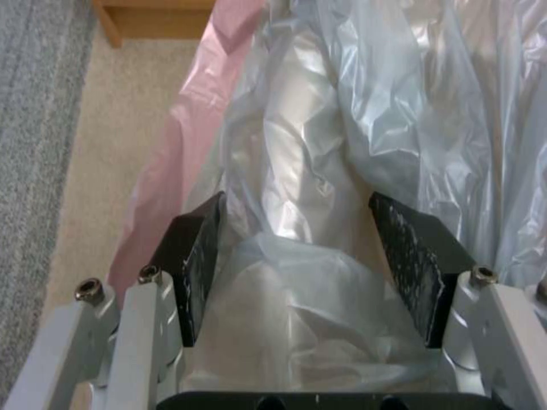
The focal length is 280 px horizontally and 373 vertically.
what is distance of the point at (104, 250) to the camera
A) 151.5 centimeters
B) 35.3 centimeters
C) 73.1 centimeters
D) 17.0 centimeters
B) 35.3 centimeters

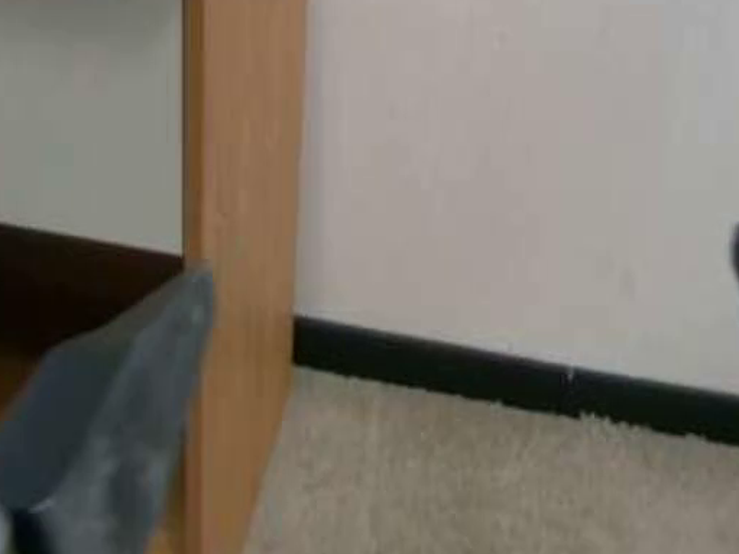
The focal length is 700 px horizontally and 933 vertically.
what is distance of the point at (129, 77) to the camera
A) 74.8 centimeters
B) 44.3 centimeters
B) 44.3 centimeters

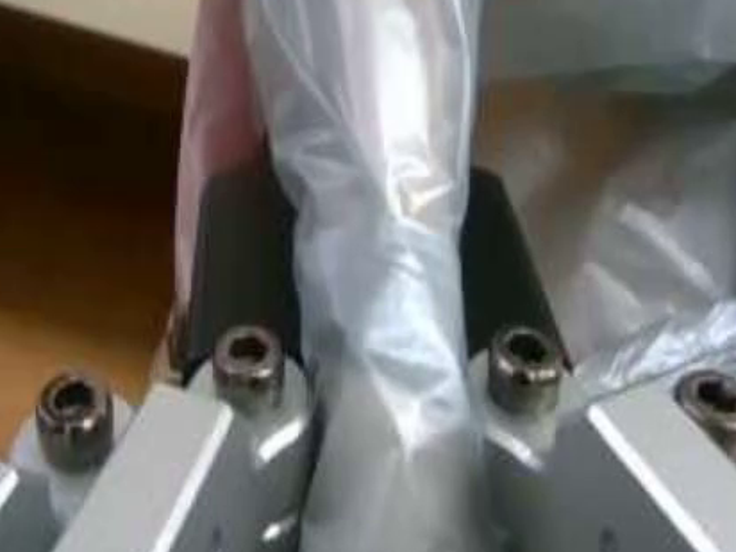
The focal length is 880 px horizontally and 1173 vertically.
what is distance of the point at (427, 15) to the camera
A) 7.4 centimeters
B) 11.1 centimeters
B) 11.1 centimeters

